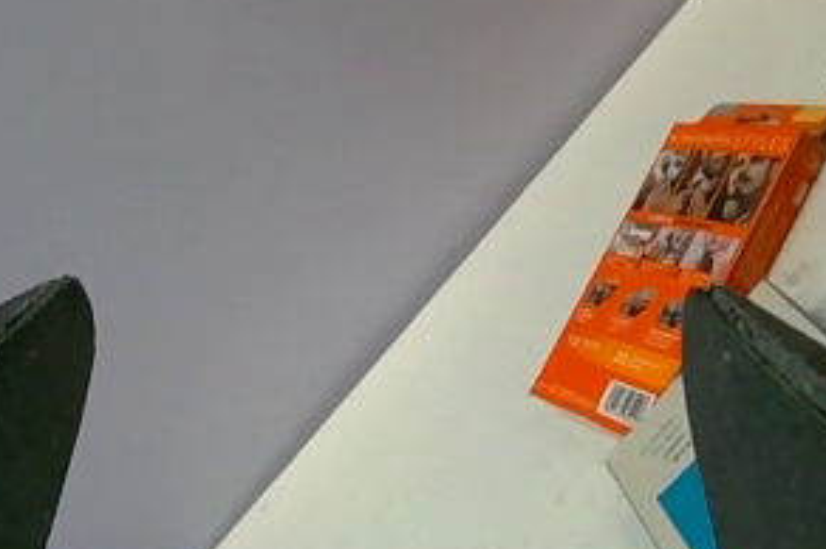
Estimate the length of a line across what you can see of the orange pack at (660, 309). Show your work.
True size ≈ 19.2 cm
Opposite edges: (600, 422), (769, 105)
Apparent size = √((769 - 600)² + (422 - 105)²) = 359 px
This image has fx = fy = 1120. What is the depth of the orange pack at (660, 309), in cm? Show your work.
Distance = focal length × true size / apparent size = 1120 × 19.2 / 359 = 59.9 cm
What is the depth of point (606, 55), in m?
0.75
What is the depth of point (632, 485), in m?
0.49
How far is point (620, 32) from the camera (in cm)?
74.6
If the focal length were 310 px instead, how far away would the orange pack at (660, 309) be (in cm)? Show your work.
Distance = focal length × true size / apparent size = 310 × 19.2 / 359 = 16.6 cm
